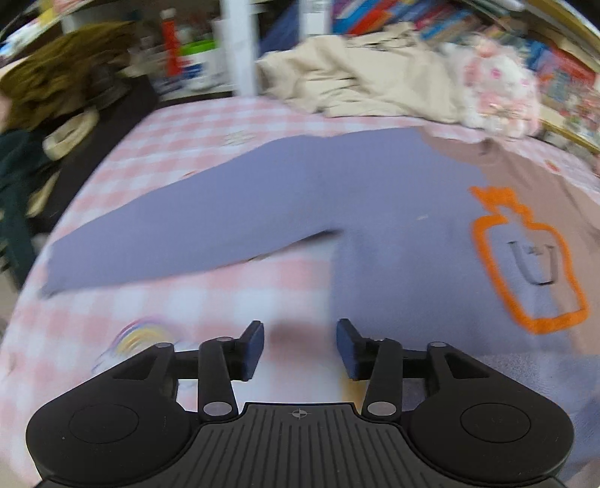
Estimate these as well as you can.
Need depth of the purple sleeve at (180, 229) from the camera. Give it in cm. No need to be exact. 23 centimeters.
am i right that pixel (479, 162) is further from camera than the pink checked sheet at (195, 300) Yes.
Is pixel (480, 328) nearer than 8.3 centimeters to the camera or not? No.
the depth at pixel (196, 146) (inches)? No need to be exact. 13 inches.
